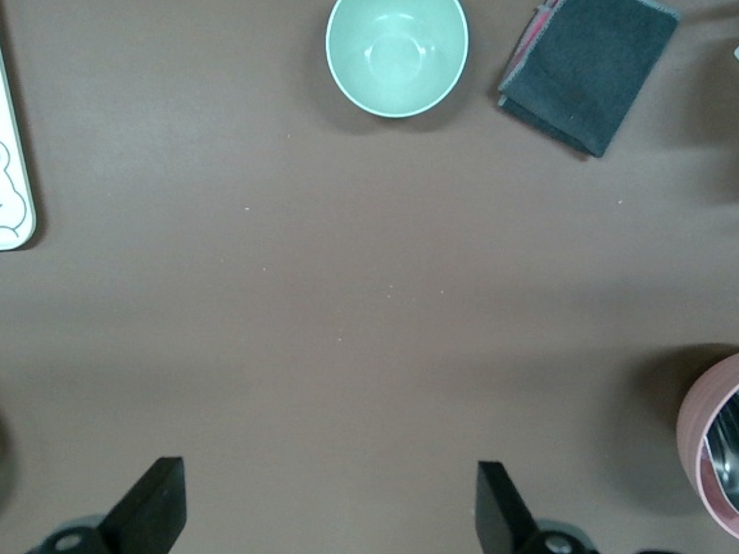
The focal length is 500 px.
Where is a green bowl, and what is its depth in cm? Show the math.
Position in the image: (397, 33)
Edge pixels: (326, 50), (467, 50)
Size in the image = 467 - 326 = 141 px
True size: about 12.1 cm
Distance = focal length * true size / size in the image = 500 * 12.1 / 141 = 42.9 cm
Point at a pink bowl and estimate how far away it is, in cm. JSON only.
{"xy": [713, 389], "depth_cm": 45.3}
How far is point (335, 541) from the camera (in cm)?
57.0
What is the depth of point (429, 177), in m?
0.487
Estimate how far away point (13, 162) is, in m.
0.491
